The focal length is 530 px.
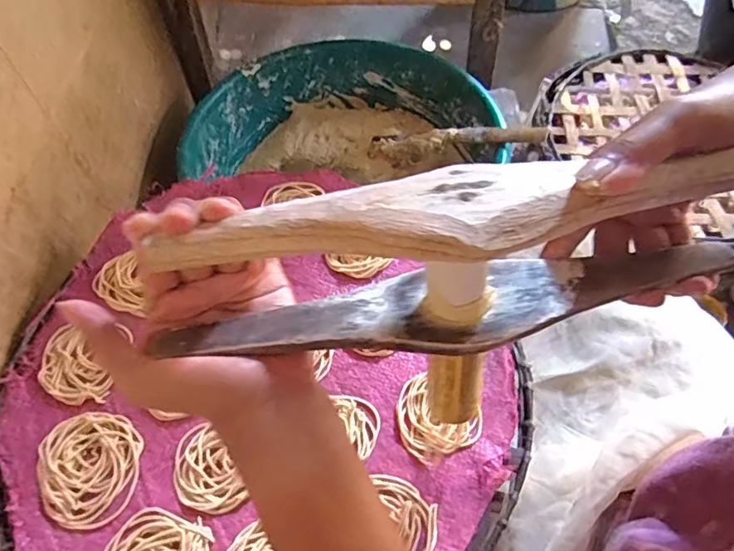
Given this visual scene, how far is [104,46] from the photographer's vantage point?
25.04 inches

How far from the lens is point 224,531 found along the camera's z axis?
0.369m

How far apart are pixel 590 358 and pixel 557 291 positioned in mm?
219

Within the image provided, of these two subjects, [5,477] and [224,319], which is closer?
[224,319]

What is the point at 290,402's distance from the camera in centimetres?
27.8

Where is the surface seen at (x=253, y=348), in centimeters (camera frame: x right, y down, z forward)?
(-5.9, 3.8, 27.6)

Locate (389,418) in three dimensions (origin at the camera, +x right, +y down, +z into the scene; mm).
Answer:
(18, 111, 412)

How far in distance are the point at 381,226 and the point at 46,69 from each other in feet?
1.539

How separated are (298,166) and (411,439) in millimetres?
544

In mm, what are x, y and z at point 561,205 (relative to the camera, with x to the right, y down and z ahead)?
(87, -31, 234)

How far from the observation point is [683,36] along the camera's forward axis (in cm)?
116.8

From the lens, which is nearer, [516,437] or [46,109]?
[516,437]

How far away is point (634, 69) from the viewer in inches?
36.34

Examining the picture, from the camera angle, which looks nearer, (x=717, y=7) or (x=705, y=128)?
(x=705, y=128)

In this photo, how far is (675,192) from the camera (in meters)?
0.242

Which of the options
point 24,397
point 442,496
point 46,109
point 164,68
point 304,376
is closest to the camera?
point 304,376

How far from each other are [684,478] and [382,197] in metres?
0.250

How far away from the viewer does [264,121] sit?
34.96 inches

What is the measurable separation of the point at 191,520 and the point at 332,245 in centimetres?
25.0

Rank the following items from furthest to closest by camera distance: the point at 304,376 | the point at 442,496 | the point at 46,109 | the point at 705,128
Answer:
1. the point at 46,109
2. the point at 442,496
3. the point at 304,376
4. the point at 705,128

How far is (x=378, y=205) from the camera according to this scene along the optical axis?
23.9 cm

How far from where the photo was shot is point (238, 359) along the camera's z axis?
274 mm

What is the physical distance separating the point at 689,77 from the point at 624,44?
11.60 inches
